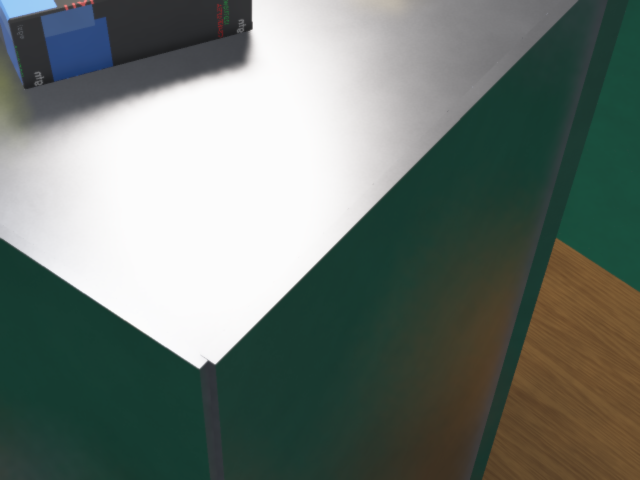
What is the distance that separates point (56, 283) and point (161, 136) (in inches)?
2.64

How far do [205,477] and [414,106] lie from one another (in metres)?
0.147

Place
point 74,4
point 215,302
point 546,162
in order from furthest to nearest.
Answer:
point 546,162
point 74,4
point 215,302

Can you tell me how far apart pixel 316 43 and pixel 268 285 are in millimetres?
121

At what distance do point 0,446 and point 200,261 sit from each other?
0.208 meters

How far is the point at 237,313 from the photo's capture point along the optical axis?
28.5 cm

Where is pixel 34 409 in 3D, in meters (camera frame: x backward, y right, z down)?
(-0.386, -0.112, 0.066)

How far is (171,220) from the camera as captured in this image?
1.014ft

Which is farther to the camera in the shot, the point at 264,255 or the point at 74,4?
the point at 74,4

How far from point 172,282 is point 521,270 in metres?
0.303

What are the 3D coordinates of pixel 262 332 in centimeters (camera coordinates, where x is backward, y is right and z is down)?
(-28.9, -1.7, 2.7)

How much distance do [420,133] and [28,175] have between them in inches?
5.21

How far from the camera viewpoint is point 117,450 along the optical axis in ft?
1.164

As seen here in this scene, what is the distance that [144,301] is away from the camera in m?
0.287

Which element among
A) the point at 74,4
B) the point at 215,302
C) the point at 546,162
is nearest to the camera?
the point at 215,302

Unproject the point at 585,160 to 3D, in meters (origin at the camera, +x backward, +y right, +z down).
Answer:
(-2.283, 0.615, -0.184)

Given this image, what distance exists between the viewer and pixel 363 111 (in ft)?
1.142

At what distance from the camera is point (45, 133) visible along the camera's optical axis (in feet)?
1.099

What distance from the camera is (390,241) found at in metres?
0.345

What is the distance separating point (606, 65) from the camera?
0.470m

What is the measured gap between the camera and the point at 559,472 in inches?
39.27

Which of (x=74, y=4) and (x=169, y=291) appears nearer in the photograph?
(x=169, y=291)
